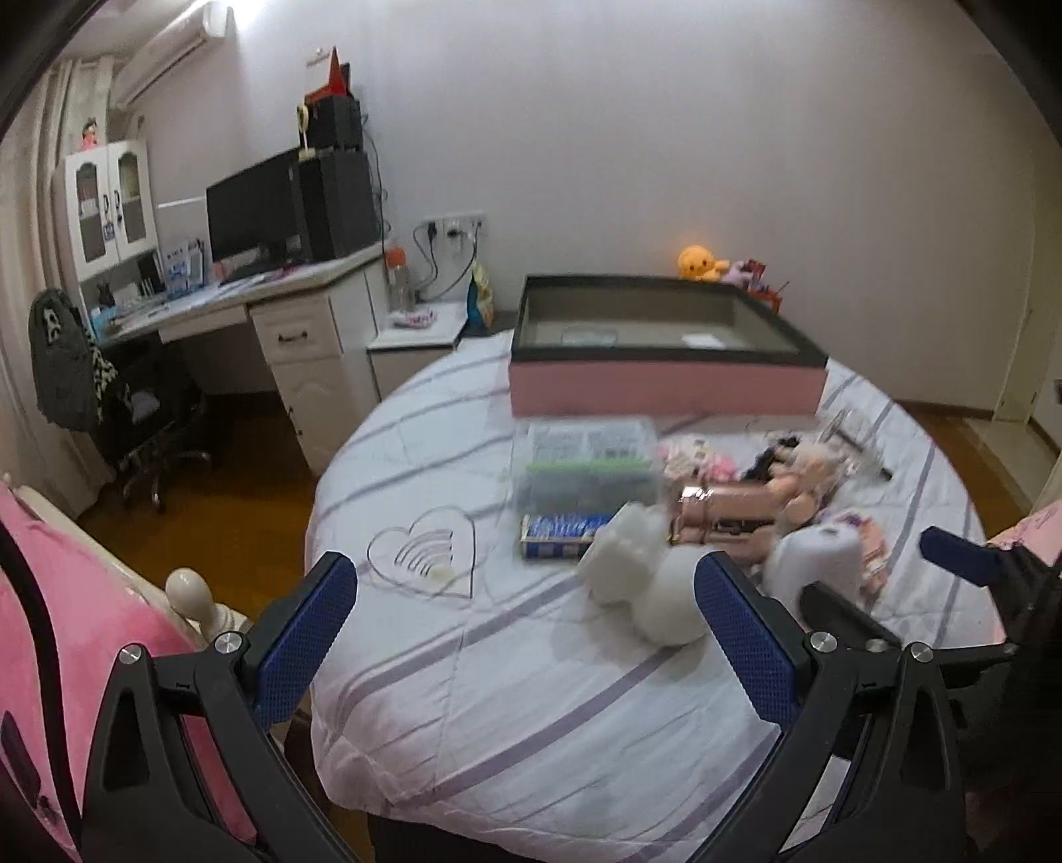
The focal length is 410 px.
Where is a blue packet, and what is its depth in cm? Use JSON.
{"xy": [565, 535], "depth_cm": 20.1}
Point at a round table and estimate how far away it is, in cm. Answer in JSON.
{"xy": [531, 698], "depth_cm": 14.1}
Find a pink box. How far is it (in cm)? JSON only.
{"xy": [664, 392], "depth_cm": 29.8}
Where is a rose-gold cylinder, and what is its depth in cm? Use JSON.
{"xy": [724, 508], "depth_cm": 17.4}
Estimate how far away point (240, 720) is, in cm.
4.1
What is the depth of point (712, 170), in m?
1.093
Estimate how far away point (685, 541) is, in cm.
17.5
